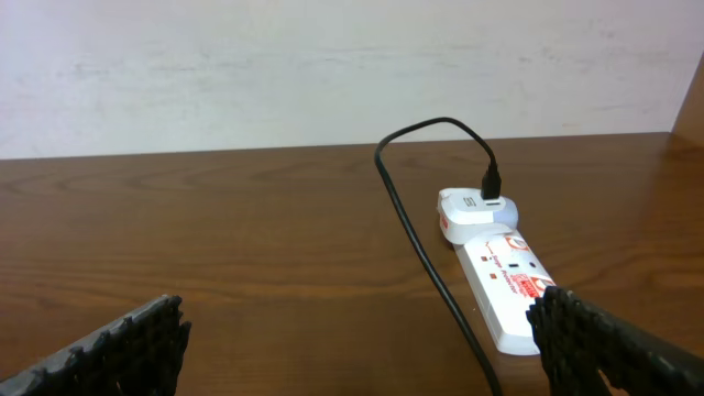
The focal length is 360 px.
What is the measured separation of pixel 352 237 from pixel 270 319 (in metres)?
0.130

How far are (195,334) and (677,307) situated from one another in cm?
39.7

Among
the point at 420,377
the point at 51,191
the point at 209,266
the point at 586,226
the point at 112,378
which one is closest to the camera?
the point at 112,378

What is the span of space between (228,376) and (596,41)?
658mm

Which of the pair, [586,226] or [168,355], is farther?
[586,226]

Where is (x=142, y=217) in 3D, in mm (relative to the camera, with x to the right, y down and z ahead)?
(-261, 26, 449)

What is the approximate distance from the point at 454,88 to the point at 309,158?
26.0cm

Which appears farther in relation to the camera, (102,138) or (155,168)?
(102,138)

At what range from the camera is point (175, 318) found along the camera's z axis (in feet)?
0.302

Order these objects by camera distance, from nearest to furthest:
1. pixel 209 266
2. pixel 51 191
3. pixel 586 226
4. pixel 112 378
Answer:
pixel 112 378, pixel 209 266, pixel 586 226, pixel 51 191

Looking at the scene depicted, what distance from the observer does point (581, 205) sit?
1.397 ft

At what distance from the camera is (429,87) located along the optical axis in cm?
57.4

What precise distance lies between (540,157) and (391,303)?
1.218 ft

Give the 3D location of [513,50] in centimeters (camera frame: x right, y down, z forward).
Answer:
(25.3, -22.5, 54.6)

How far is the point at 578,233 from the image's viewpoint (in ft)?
1.244

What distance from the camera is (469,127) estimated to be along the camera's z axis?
1.997 ft

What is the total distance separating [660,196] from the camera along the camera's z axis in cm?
43.5

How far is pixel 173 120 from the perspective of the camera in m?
0.595

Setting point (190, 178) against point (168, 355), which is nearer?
point (168, 355)

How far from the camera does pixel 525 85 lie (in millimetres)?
574

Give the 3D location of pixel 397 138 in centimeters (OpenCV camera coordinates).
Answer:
(8.5, -10.1, 62.0)

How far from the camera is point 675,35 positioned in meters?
0.536

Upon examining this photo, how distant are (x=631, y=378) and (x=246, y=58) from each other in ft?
1.904
